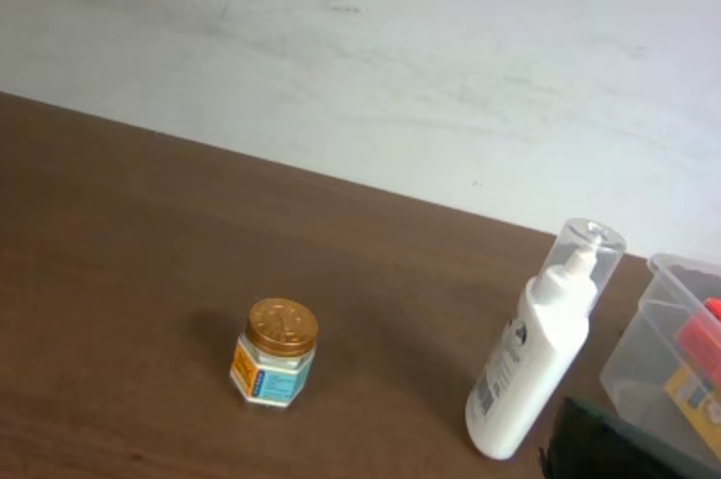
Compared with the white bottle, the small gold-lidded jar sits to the left in the photo.
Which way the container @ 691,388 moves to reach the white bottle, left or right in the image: left.
